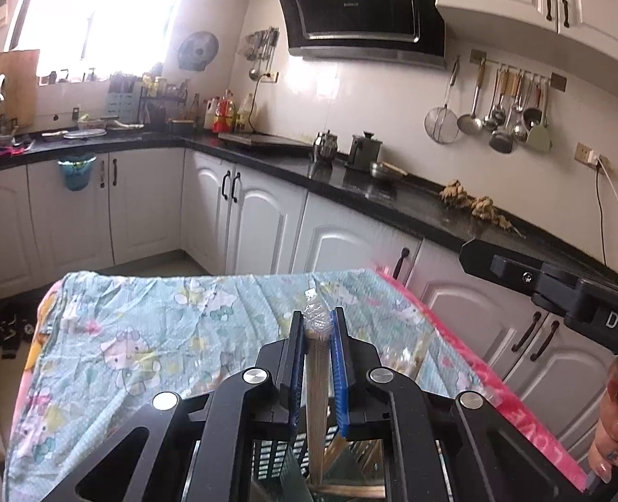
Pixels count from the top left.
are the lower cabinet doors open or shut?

they're shut

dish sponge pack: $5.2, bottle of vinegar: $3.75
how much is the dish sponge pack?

the dish sponge pack costs $5.2.

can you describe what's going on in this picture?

it's a kitchen with pale cabinets, lots of utensils hanging on the wall and a bright window at the back left. in front, a black two-jawed gripper is around a thin stick-like item with a clear wrapped top, above a dark green slotted basket. the basket is on a table with a floral patterned cover.

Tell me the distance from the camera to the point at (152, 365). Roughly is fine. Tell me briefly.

From the lens, the point at (152, 365) is about 35cm away.

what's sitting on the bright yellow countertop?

the countertop is actually black, and it has things like a metal kettle, a pot and some bottles on it.

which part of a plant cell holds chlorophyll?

the chloroplasts

